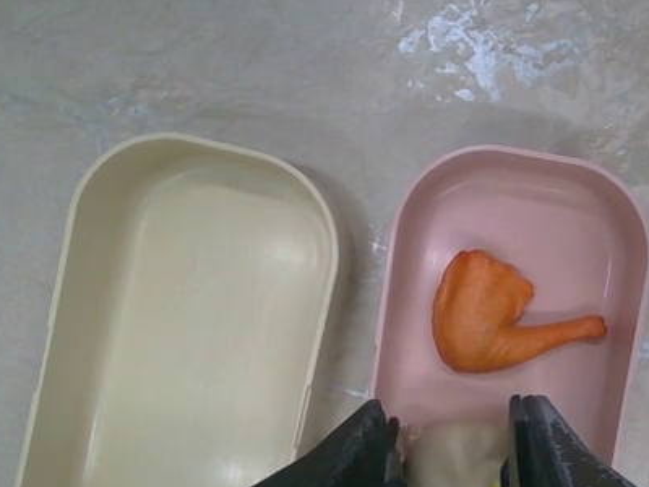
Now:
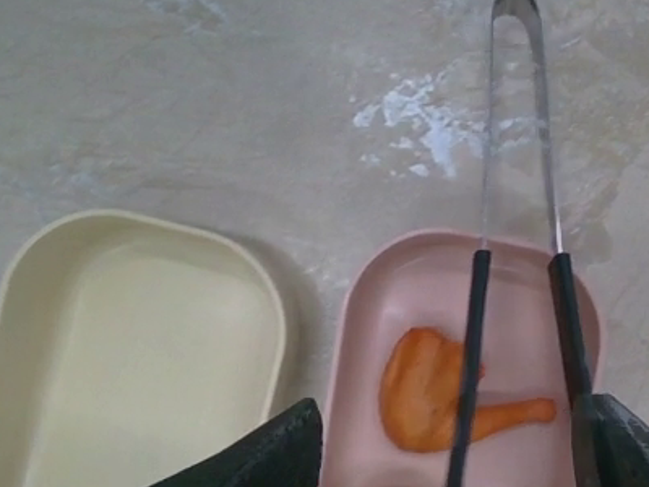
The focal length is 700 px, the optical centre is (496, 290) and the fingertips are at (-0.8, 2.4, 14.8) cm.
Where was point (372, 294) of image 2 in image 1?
[420, 217]
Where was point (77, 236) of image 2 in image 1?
[137, 161]
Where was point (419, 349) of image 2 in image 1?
[469, 271]
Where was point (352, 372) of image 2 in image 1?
[404, 294]
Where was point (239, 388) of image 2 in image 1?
[294, 311]
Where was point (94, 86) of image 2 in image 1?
[148, 19]
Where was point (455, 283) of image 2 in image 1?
[502, 206]
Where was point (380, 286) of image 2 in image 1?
[428, 209]
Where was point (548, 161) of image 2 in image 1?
[592, 83]
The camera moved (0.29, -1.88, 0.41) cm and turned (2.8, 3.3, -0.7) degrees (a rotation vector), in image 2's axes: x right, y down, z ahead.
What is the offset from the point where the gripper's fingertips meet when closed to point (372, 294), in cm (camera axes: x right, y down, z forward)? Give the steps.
Same point in image 1: (420, 217)
Lens distortion: small
Corrected for the turn = (420, 217) rotated by (-2.8, -3.3, 0.7) degrees = (380, 250)
Disparity in y = 250 - 294 = -44 px
Pixels from centre = 250 - 290 = -40 px
Depth = (focal length · move down - pixels from centre · move ahead) / disparity = (700 · (-1.88) - (-40) · 0.41) / (-44) = (-1316 - (-16.4)) / (-44) = -1299.6 / (-44) = 29.5 cm
Right of the camera = (x - centre x) · depth / focal length = (372 - 496) · 29.5 / 700 = -5.2 cm
Down from the camera = (y - centre y) · depth / focal length = (294 - 290) · 29.5 / 700 = 0.2 cm
From the fingertips = (right, down, depth) - fingertips = (-5.2, 0.2, 29.5) - (-0.8, 2.4, 14.8) = (-4.4, -2.2, 14.7) cm
Between the fingers? no
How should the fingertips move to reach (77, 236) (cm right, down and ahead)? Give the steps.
Same point in image 1: (137, 161)
Lens distortion: small
Corrected for the turn = (137, 161) rotated by (-2.8, -3.3, 0.7) degrees = (89, 188)
Disparity in y = 188 - 236 = -48 px
Pixels from centre = 188 - 290 = -102 px
Depth = (focal length · move down - pixels from centre · move ahead) / disparity = (700 · (-1.88) - (-102) · 0.41) / (-48) = (-1316 - (-41.82)) / (-48) = -1274.18 / (-48) = 26.5 cm
Right of the camera ≈ -16.1 cm
Down from the camera ≈ -2.1 cm
From the fingertips = (right, down, depth) - fingertips = (-16.1, -2.1, 26.5) - (-0.8, 2.4, 14.8) = (-15.3, -4.5, 11.7) cm
Between the fingers? no
